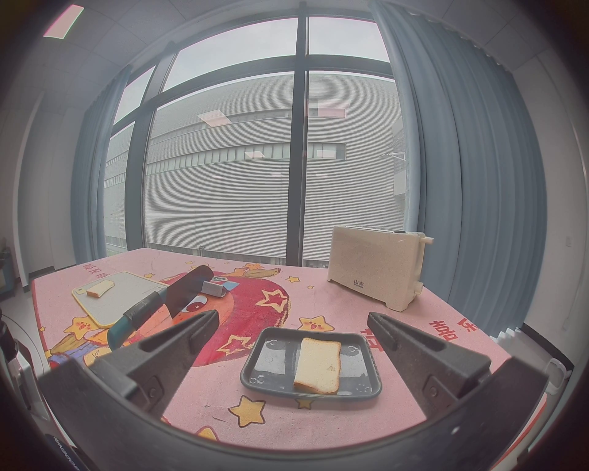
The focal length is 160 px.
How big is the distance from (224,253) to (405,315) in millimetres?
1024

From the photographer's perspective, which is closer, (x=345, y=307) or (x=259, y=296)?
(x=345, y=307)

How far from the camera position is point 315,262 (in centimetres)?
91.1

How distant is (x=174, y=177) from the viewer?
99.2cm

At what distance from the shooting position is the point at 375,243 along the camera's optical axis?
0.347 meters

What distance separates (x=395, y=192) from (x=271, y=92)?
3.210 ft

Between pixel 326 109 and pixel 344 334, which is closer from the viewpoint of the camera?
pixel 344 334

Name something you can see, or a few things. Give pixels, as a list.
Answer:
- lit panel (63,20)

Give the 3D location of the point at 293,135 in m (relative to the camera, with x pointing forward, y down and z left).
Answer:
(0.767, -0.534, 0.004)

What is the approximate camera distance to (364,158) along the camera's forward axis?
0.785 metres

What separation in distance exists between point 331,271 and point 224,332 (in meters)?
0.324

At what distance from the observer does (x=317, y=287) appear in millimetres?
423

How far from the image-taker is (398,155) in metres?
0.741

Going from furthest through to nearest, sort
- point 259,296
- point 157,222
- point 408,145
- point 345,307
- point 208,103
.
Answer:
point 157,222
point 208,103
point 408,145
point 259,296
point 345,307

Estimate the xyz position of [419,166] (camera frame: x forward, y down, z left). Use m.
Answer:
(0.598, -0.327, -0.581)

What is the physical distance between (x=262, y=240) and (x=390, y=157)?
2.917 feet

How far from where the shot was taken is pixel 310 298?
1.209ft

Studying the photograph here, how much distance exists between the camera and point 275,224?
0.943 meters
